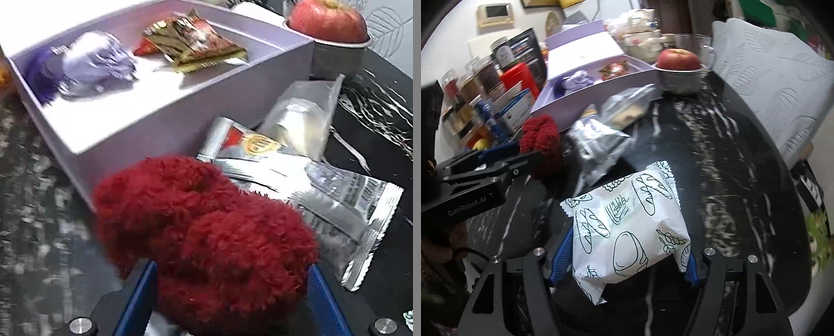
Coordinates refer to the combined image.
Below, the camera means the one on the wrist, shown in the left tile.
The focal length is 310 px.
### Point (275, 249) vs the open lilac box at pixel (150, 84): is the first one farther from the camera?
No

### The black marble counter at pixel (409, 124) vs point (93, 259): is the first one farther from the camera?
Yes

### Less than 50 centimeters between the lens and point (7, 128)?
Yes

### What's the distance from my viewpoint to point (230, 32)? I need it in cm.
Around 32.0 centimeters

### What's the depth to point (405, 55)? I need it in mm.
Around 412 millimeters

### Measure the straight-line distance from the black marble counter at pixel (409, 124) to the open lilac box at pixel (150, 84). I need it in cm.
Around 25.9 centimeters

